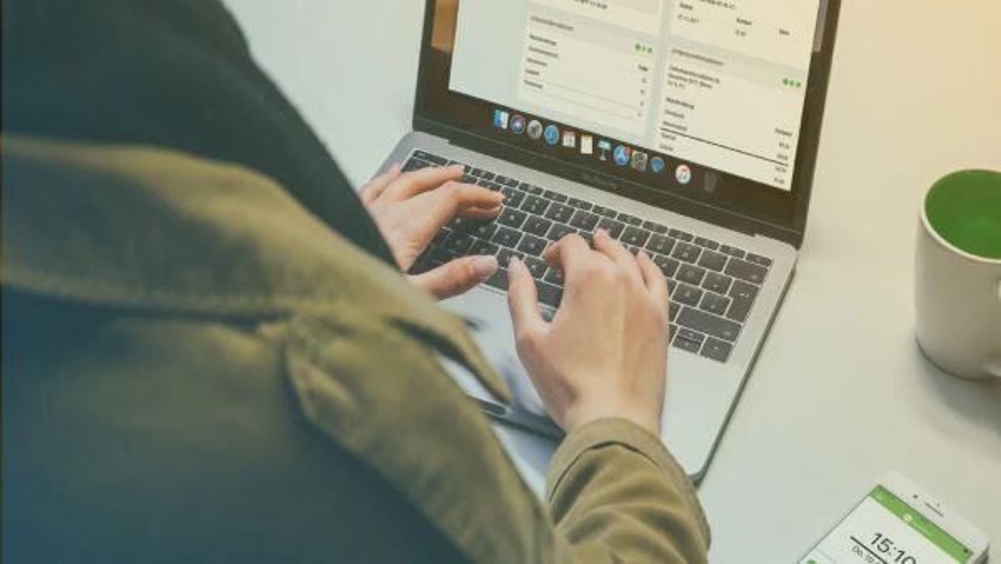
<question>Would pixel <404, 456> be more than 40 cm from the camera in this shot?</question>
<answer>Yes</answer>
<question>Which one's nearer, the laptop keyboard located at <554, 214> or pixel <311, 242>?</question>
<answer>Pixel <311, 242> is closer.</answer>
<question>From this vantage point, how far off is the trackpad located at <497, 342>?</question>
<answer>Estimated at 122.7 cm.</answer>
